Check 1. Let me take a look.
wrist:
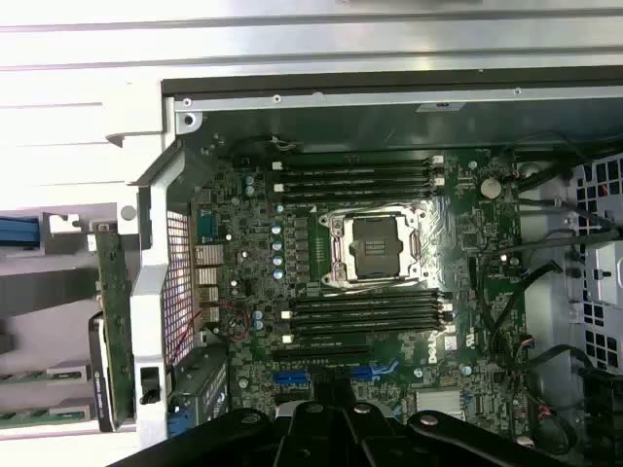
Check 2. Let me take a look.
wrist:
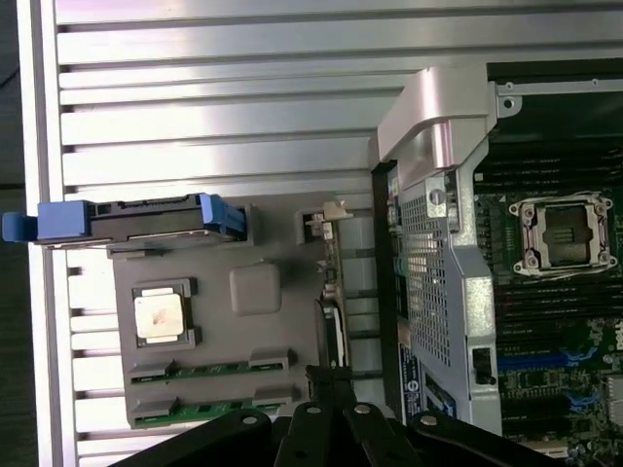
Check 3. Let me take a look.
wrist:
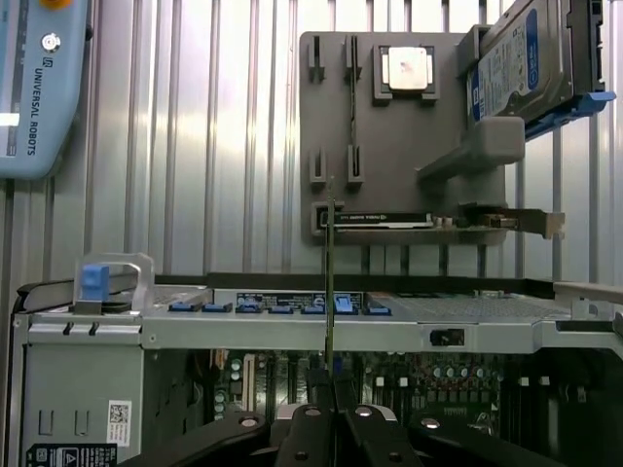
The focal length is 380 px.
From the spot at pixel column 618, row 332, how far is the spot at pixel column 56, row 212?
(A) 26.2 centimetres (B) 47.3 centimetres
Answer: (B)
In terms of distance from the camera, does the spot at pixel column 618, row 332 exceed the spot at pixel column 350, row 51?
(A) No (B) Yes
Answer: (A)
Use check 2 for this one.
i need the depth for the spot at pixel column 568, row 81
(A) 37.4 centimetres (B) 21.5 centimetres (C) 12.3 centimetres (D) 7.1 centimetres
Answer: (B)
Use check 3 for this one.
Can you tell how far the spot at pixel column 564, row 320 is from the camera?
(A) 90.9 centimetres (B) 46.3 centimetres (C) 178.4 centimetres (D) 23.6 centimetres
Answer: (D)
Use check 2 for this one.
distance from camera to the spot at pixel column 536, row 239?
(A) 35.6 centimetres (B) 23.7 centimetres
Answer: (A)
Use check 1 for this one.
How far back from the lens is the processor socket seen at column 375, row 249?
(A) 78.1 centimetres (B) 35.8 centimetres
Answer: (B)
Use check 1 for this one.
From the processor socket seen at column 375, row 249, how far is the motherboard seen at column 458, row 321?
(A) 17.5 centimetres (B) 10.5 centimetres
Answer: (B)
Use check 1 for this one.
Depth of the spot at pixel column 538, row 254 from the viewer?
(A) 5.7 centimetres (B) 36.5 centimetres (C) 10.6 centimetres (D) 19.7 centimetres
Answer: (B)
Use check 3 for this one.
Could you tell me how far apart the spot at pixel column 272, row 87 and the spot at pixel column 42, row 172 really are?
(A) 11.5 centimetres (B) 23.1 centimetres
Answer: (B)
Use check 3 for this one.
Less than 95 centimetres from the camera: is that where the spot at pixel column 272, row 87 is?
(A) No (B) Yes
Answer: (B)
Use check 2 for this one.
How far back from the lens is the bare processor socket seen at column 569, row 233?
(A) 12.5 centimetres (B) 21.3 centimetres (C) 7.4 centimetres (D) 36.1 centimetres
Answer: (D)
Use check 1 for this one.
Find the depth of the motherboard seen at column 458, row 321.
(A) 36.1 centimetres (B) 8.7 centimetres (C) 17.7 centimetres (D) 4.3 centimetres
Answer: (A)
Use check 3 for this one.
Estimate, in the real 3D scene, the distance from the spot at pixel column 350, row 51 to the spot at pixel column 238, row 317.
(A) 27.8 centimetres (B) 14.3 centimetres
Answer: (A)
